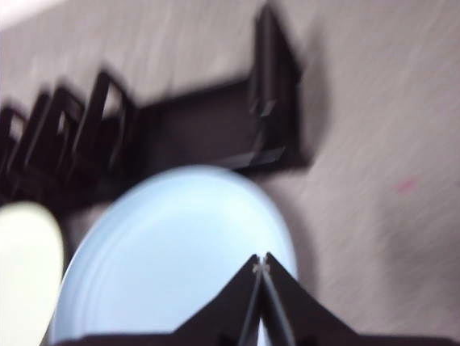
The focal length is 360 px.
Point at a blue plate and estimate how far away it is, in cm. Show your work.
Position in the image: (171, 251)
Opposite edges: (59, 297), (275, 206)
Apparent size = √((275 − 59)² + (297 − 206)²) = 234 px
Real size ≈ 19.3 cm
Depth = focal length × real size / apparent size = 360 × 19.3 / 234 = 29.7 cm
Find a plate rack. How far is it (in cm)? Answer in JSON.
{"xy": [199, 133], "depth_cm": 35.5}
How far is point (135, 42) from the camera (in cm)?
49.7
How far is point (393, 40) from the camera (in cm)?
32.1
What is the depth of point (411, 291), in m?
0.223
